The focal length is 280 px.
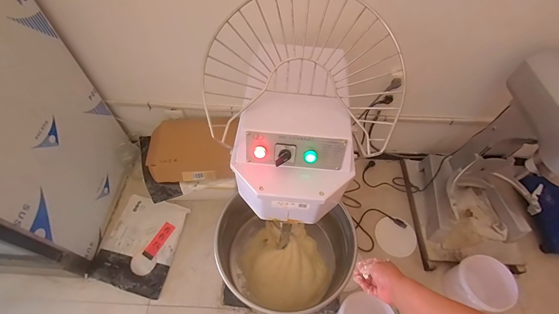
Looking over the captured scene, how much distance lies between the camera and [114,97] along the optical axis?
1.186 meters

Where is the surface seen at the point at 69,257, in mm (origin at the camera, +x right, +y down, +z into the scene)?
(-791, 380, 1066)

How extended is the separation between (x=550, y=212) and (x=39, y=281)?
2.034m

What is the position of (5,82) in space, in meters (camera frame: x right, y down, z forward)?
(-0.749, -0.204, 0.774)

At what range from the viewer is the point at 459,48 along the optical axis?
94.0 centimetres

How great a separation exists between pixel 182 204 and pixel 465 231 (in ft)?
3.949

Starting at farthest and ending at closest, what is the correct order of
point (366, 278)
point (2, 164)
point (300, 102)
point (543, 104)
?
point (2, 164), point (543, 104), point (300, 102), point (366, 278)

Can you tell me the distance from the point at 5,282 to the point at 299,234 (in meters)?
1.249

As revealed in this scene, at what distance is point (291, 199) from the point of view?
654 mm

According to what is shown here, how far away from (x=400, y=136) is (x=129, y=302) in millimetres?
1340

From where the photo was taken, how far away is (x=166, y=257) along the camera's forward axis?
1.185 metres

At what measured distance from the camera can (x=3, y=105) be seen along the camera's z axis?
0.781 meters

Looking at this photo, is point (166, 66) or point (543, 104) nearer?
point (543, 104)

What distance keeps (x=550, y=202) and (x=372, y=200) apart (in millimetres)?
646

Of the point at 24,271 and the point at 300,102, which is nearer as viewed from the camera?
the point at 300,102

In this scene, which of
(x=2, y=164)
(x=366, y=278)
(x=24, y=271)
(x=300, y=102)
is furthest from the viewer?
(x=24, y=271)

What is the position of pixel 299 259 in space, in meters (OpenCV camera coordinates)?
(0.066, 0.338, 0.930)

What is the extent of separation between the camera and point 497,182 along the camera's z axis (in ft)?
3.554

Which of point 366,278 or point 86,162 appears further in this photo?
point 86,162

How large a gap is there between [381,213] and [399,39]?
0.723 m

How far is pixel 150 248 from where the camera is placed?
1208 mm

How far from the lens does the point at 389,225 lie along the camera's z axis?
1240 mm

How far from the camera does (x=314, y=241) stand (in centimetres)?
100.9
